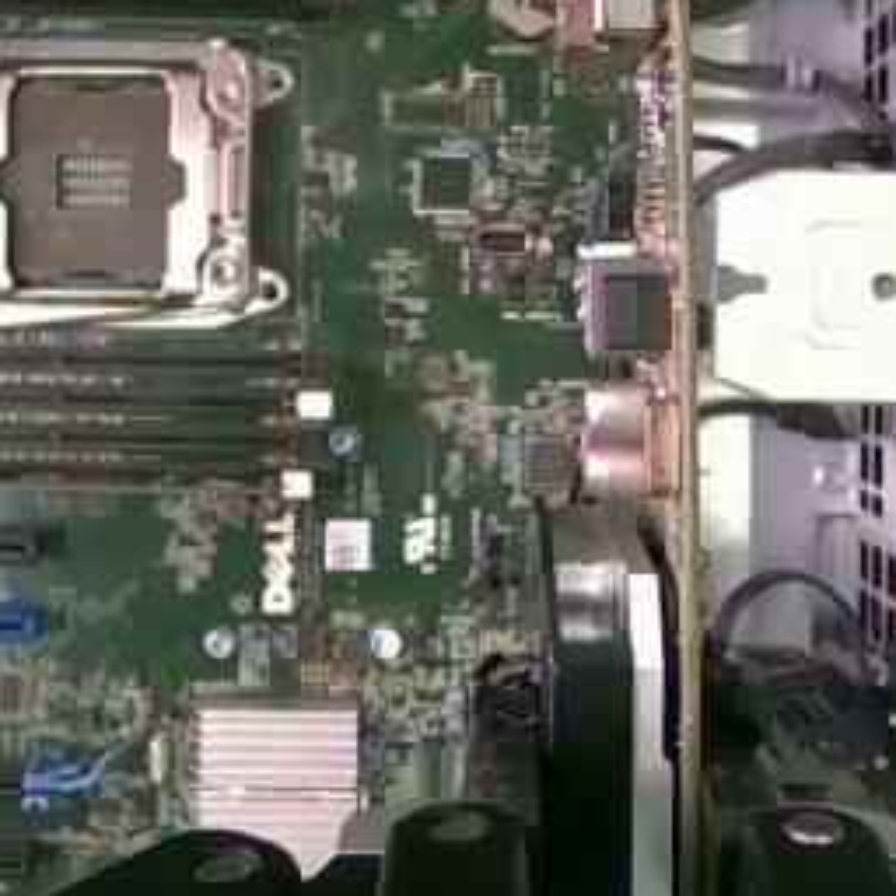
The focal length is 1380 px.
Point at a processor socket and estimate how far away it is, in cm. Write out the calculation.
Pixel: (89, 155)
Edges: (94, 314), (100, 41)
Apparent span = sqrt((100 - 94)^2 + (314 - 41)^2) = 273 px
Actual span: about 7.2 cm
Depth = focal length * actual span / apparent span = 1380 * 7.2 / 273 = 36.4 cm
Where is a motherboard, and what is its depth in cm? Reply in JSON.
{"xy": [50, 407], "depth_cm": 36.0}
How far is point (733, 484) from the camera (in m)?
0.382
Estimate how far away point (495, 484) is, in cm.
36.6
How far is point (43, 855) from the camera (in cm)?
35.8
